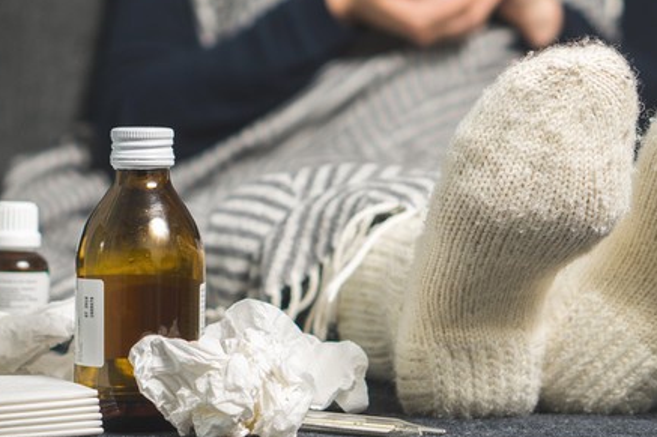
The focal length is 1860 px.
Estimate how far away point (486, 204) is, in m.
0.92
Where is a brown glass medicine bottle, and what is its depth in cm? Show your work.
Location: (134, 275)
Edge pixels: (116, 428), (152, 128)
Span in the image = √((152 - 116)² + (428 - 128)²) = 302 px
Real span ≈ 14.9 cm
Distance from the camera = focal length × real span / span in the image = 1860 × 14.9 / 302 = 91.8 cm
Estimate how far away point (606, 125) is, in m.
0.92
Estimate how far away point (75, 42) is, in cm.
174.2
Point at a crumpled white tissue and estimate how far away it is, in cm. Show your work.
Location: (250, 376)
Edge pixels: (136, 376), (364, 373)
Span in the image = √((364 - 136)² + (376 - 373)²) = 228 px
Real span ≈ 11.1 cm
Distance from the camera = focal length × real span / span in the image = 1860 × 11.1 / 228 = 90.6 cm
